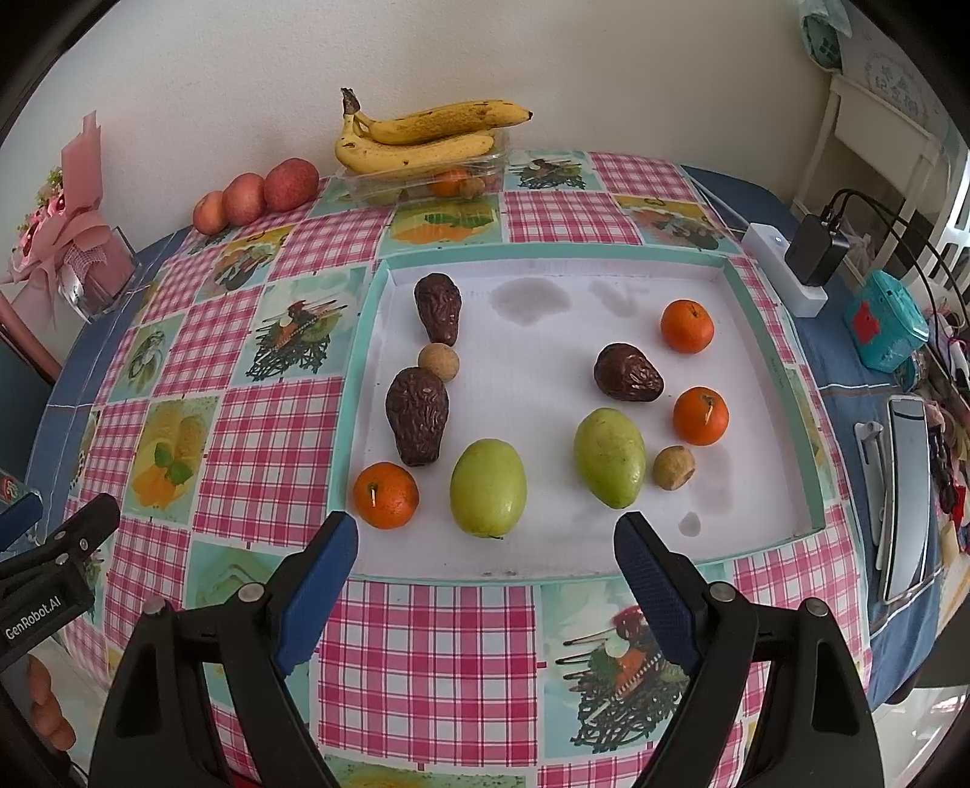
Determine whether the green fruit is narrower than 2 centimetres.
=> No
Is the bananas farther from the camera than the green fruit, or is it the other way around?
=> The bananas
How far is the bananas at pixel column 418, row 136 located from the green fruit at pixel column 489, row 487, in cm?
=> 37.9 centimetres
